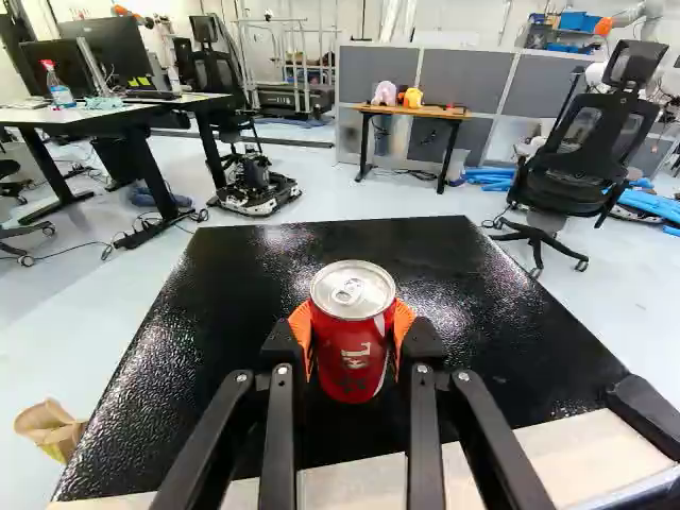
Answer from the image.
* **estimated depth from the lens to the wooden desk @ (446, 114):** 2.24 m.
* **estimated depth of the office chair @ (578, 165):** 1.34 m.
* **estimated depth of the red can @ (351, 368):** 0.17 m.
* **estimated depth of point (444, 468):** 0.17 m.
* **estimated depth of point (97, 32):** 1.39 m.
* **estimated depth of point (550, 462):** 0.18 m.
